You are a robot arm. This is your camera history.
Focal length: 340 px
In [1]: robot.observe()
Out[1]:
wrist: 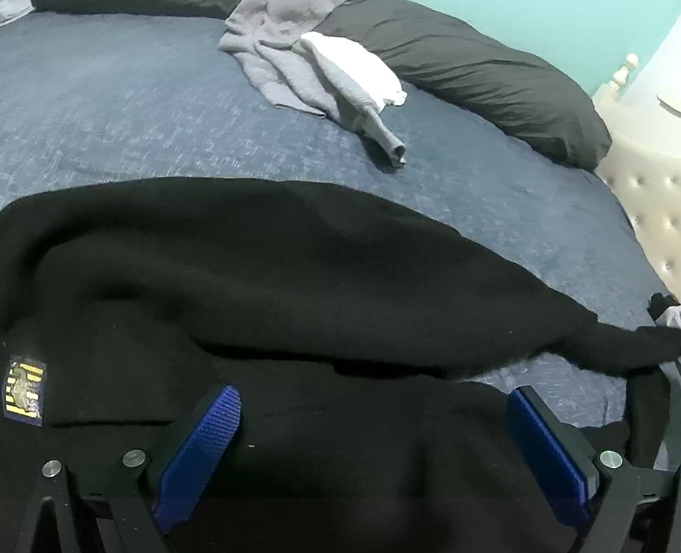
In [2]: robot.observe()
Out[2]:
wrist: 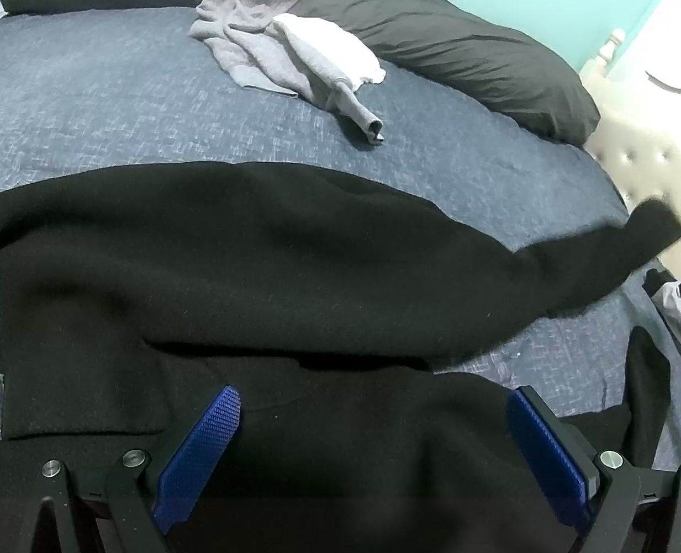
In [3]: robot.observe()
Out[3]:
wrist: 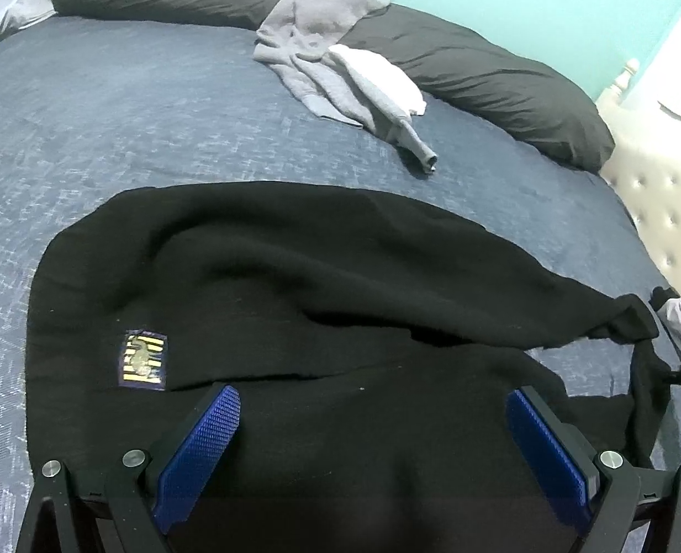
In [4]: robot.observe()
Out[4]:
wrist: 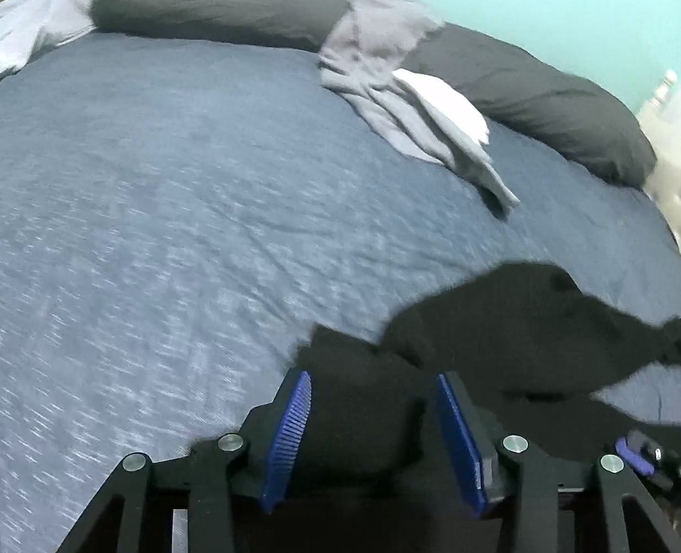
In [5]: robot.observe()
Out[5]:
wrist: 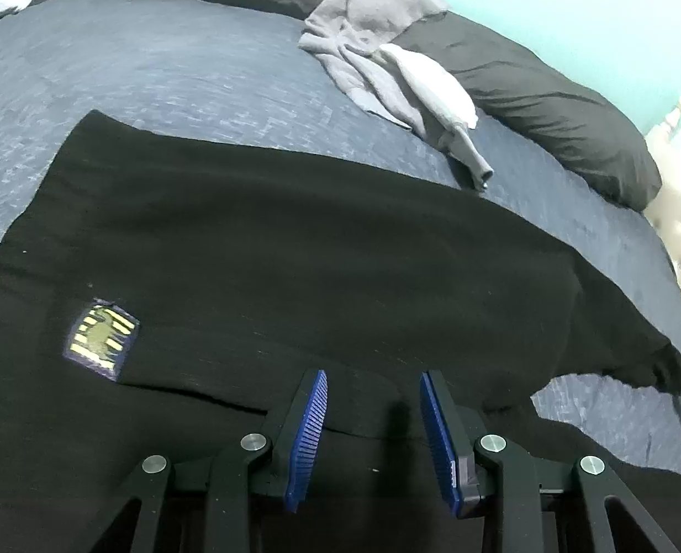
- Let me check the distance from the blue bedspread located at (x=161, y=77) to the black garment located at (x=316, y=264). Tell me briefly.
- About 29.6 centimeters apart.
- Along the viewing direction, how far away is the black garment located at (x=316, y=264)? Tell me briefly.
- Looks like 18.2 centimeters.
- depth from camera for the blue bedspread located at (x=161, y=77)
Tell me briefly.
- 28.2 centimeters or so.
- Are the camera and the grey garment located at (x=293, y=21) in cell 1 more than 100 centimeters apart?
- No
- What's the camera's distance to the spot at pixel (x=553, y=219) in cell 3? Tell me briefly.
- Somewhere near 57.6 centimeters.
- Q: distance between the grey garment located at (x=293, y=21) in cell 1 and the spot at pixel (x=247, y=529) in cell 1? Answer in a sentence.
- My estimate is 78.0 centimeters.
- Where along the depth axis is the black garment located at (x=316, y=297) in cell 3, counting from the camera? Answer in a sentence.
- It's 20.5 centimeters away.
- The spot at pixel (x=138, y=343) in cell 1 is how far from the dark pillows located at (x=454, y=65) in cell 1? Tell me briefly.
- About 84.9 centimeters apart.
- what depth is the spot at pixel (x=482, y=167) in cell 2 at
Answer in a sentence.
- The spot at pixel (x=482, y=167) in cell 2 sits about 48.8 centimeters away.
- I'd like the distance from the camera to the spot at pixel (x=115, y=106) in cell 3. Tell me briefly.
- Looks like 30.8 centimeters.
